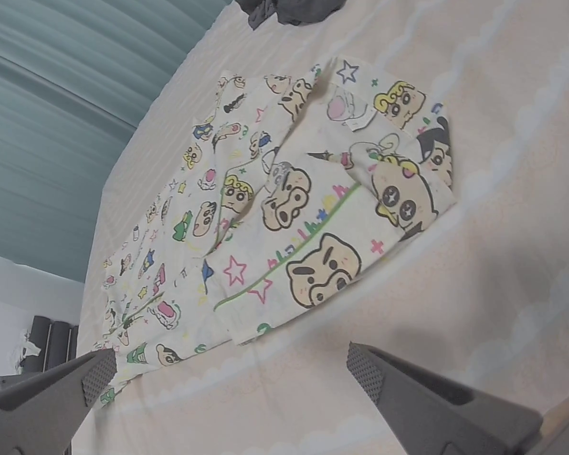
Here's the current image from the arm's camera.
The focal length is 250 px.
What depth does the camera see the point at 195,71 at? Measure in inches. Close to 27.6 inches.
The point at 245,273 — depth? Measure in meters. Estimated at 0.200 meters.
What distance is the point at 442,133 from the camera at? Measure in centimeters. About 14.1 centimeters from the camera.
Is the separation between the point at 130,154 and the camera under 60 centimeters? no
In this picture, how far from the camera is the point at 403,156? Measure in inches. 5.9 inches.
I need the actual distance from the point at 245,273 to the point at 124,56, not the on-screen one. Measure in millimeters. Around 1573 millimeters.
